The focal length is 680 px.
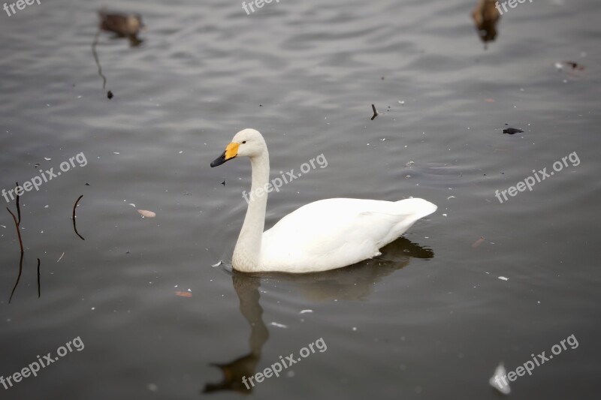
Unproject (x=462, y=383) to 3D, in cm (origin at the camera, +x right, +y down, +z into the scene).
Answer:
(131, 149, 554)

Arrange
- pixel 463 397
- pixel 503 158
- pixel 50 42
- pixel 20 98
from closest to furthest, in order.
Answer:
pixel 463 397 < pixel 503 158 < pixel 20 98 < pixel 50 42

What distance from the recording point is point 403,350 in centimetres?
591

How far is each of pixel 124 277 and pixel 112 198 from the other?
5.72ft

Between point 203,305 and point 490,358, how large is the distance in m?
2.71

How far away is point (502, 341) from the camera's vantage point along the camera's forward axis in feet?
19.7

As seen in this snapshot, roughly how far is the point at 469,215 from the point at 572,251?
1228 millimetres

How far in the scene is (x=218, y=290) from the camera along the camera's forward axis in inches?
271

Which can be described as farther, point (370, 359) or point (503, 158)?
point (503, 158)

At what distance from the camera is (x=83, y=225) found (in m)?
7.96

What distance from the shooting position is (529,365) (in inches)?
227

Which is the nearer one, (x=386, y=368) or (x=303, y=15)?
(x=386, y=368)

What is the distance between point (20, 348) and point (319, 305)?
2732mm

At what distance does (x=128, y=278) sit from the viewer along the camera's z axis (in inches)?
278

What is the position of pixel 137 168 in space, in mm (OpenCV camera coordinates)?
(-2204, -426, 9219)

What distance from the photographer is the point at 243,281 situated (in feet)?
22.9

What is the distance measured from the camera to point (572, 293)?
21.5ft

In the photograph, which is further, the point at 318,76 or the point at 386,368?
the point at 318,76

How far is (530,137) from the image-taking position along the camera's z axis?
31.8 feet

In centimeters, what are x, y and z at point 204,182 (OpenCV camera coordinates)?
(-125, -23, 894)

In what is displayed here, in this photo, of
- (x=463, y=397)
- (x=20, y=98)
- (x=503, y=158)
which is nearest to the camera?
(x=463, y=397)

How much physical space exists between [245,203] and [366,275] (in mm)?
2123

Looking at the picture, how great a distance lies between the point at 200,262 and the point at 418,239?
2.44 meters
